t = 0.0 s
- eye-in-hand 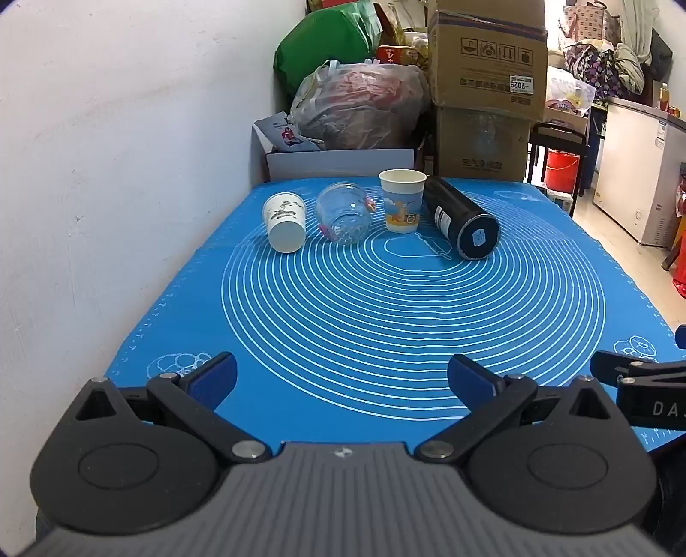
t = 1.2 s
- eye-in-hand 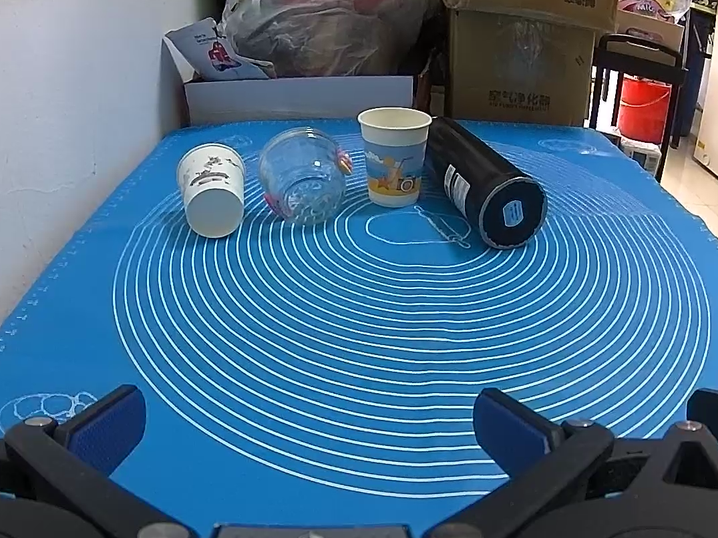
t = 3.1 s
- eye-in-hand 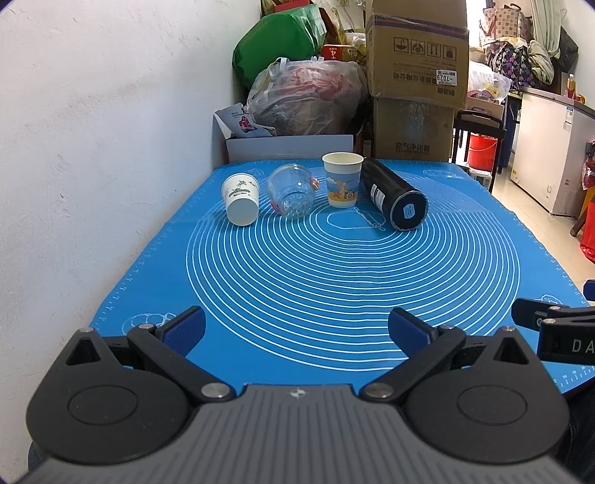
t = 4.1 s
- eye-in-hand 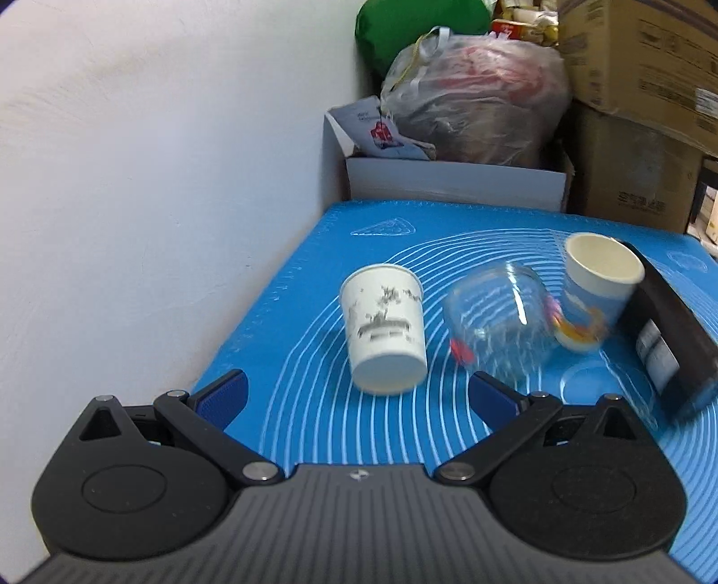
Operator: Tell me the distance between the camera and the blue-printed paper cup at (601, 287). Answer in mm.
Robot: It's roughly 197 mm from the lens.
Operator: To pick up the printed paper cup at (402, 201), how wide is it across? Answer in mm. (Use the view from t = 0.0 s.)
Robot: I'd put it at 55 mm.
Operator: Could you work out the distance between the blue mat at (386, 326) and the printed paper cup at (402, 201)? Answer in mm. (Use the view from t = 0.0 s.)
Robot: 207 mm or so.
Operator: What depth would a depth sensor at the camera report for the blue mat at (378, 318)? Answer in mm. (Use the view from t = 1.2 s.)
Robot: Its depth is about 340 mm.
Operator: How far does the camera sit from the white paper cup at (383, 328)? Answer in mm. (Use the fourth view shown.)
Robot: Approximately 217 mm.
